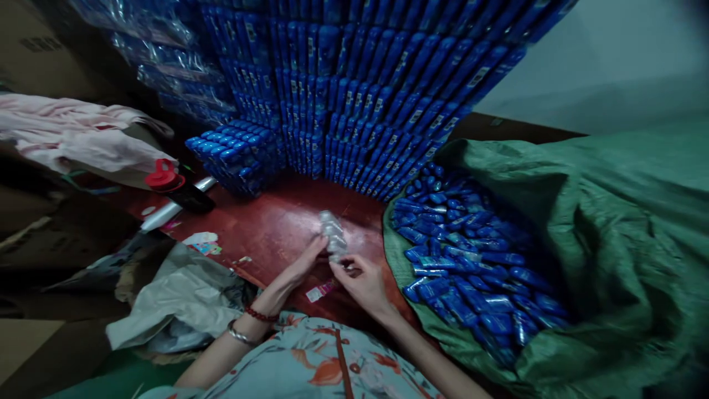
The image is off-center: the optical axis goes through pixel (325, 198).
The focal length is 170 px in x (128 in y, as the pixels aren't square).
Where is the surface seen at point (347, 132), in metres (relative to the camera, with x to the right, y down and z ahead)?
(0.048, -0.189, 0.377)

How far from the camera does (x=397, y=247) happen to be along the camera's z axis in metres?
0.429

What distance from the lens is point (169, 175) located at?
1.183 feet

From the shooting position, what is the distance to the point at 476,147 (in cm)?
41.3

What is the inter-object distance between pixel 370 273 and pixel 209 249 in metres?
0.386

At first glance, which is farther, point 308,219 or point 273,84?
point 308,219

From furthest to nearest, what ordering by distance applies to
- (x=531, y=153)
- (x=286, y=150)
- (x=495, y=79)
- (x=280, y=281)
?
(x=286, y=150), (x=531, y=153), (x=280, y=281), (x=495, y=79)

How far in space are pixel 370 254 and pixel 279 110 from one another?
20.01 inches

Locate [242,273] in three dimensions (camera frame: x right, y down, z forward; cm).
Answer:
(-18.7, 22.6, 39.6)

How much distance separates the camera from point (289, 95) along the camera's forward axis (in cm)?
36.1

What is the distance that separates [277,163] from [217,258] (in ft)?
1.261

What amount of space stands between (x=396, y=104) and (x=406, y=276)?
45.8cm

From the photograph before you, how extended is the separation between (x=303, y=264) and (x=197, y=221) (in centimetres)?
36.1

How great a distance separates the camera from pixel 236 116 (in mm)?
452

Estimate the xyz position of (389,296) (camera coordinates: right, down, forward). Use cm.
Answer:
(13.9, 28.2, 37.5)

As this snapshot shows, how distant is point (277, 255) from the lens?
423 mm

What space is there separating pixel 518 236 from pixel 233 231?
27.28 inches

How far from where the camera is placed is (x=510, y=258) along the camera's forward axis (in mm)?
377

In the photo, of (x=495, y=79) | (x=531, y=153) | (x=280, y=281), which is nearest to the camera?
(x=495, y=79)

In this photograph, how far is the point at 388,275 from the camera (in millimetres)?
402

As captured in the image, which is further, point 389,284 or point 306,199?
point 306,199

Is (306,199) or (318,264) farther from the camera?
(306,199)

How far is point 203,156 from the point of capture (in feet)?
1.253
